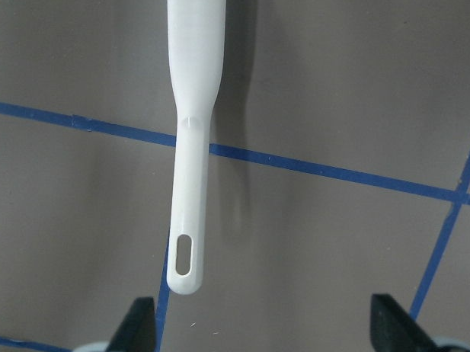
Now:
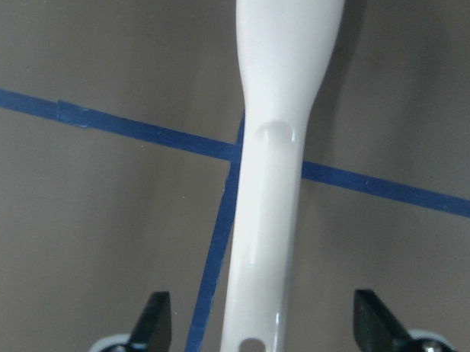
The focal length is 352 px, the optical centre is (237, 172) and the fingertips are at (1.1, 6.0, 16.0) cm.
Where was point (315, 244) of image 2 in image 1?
[242, 202]
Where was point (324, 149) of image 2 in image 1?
[240, 139]
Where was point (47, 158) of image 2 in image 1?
[66, 153]
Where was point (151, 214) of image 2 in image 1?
[133, 189]
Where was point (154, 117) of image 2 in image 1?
[132, 122]
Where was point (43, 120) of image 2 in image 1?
[64, 128]
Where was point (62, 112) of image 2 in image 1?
[75, 122]
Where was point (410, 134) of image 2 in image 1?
[292, 126]
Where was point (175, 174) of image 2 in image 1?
[147, 159]
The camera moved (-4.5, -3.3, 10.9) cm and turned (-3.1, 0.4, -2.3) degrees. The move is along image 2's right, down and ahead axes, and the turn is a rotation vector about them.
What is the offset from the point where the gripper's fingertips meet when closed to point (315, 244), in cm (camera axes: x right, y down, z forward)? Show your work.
In image 1: (242, 202)
Lens distortion: small
With the camera's turn undone = (242, 202) rotated by (3.1, -0.4, 2.3) degrees = (239, 183)
Shift in x = 239 - 315 = -76 px
Pixels from centre = 239 - 237 = 2 px
Depth = (focal length * move right - pixels from centre * move ahead) / shift = (352 * (-4.5) - 2 * 10.9) / (-76) = (-1584 - 21.8) / (-76) = -1605.8 / (-76) = 21.1 cm
Right of the camera = (x - centre x) * depth / focal length = (315 - 237) * 21.1 / 352 = 4.7 cm
Down from the camera = (y - centre y) * depth / focal length = (244 - 172) * 21.1 / 352 = 4.3 cm
Offset = (right, down, depth) - fingertips = (4.7, 4.3, 21.1) - (1.1, 6.0, 16.0) = (3.6, -1.7, 5.1) cm
Between the fingers? no
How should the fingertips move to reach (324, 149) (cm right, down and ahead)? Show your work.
In image 1: (240, 139)
Lens distortion: small
With the camera's turn undone = (240, 139) rotated by (3.1, -0.4, 2.3) degrees = (239, 120)
Shift in x = 239 - 324 = -85 px
Pixels from centre = 239 - 237 = 2 px
Depth = (focal length * move right - pixels from centre * move ahead) / shift = (352 * (-4.5) - 2 * 10.9) / (-85) = (-1584 - 21.8) / (-85) = -1605.8 / (-85) = 18.9 cm
Right of the camera = (x - centre x) * depth / focal length = (324 - 237) * 18.9 / 352 = 4.7 cm
Down from the camera = (y - centre y) * depth / focal length = (149 - 172) * 18.9 / 352 = -1.2 cm
Offset = (right, down, depth) - fingertips = (4.7, -1.2, 18.9) - (1.1, 6.0, 16.0) = (3.6, -7.2, 2.9) cm
Between the fingers? no
